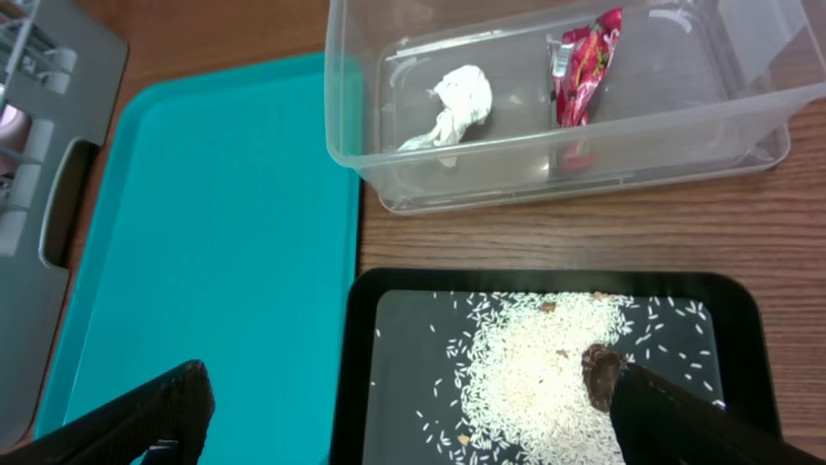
Prompt: Distance from the jaw tips to the black tray seen at x=736, y=363 along the approach axis, in cm? Roughly is fine. Digits only.
Response: 14

Prompt: Distance from the jaw tips to the teal tray seen at x=216, y=273 along the approach axis, in cm? Roughly is fine. Digits only.
Response: 28

Prompt: Tell me whether the black tray seen at x=736, y=363 is left or right of the end effector.
Response: right

